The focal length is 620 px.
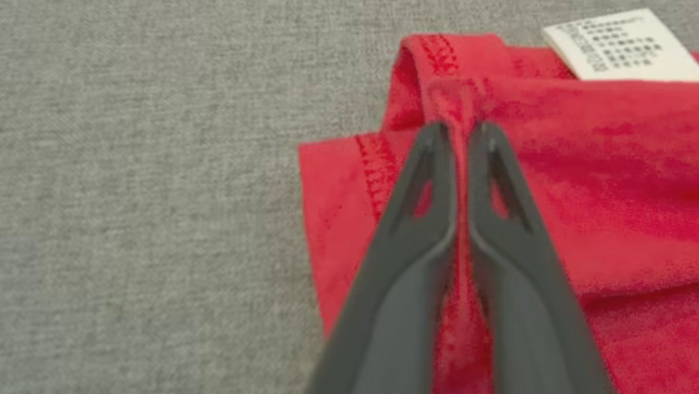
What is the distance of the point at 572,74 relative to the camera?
11.9 cm

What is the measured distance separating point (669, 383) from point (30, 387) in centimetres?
11.3

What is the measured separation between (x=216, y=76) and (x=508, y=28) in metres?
0.075

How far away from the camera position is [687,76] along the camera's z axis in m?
0.111

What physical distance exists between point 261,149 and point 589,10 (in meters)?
0.094

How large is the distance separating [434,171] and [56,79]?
0.111 metres

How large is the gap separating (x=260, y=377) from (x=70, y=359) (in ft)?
0.115

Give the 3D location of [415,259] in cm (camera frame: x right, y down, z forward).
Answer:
(0.8, 0.8, 7.6)

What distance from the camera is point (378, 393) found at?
6.5 cm

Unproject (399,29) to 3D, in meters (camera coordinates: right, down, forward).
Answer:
(0.013, -0.044, 0.156)

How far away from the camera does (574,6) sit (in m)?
0.156

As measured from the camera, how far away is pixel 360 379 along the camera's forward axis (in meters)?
0.065

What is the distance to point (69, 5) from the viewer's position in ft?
0.561

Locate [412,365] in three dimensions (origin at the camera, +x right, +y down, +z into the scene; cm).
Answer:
(0.7, 1.8, 6.8)

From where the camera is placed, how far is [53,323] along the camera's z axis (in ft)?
0.415

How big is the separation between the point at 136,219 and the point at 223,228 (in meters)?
0.018

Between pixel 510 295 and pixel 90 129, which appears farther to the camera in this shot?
pixel 90 129

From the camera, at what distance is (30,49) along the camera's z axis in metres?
0.164

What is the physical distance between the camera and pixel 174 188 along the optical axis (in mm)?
138

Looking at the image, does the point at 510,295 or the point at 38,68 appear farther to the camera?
the point at 38,68
